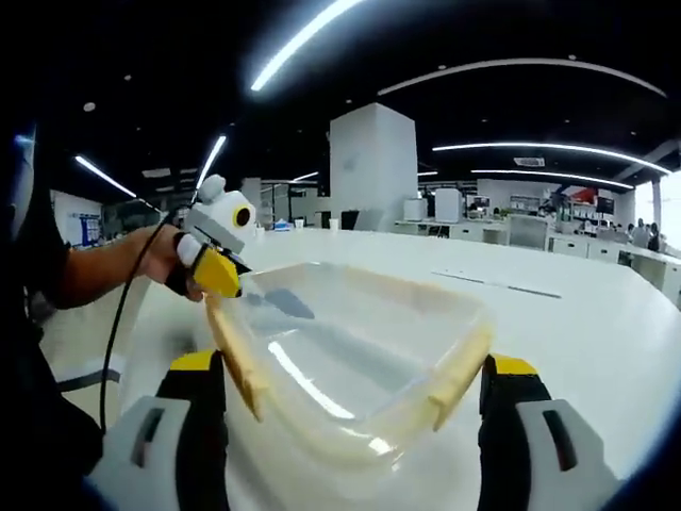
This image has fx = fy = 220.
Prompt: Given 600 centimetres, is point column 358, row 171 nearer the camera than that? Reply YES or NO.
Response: YES

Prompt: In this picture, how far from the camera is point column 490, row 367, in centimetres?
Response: 8.2 centimetres

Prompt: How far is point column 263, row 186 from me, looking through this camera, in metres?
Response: 5.270 metres

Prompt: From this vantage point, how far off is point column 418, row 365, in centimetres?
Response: 18.6 centimetres

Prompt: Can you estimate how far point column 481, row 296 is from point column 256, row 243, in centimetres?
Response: 105.1 centimetres

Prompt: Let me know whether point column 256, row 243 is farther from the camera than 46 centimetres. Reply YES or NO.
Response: YES

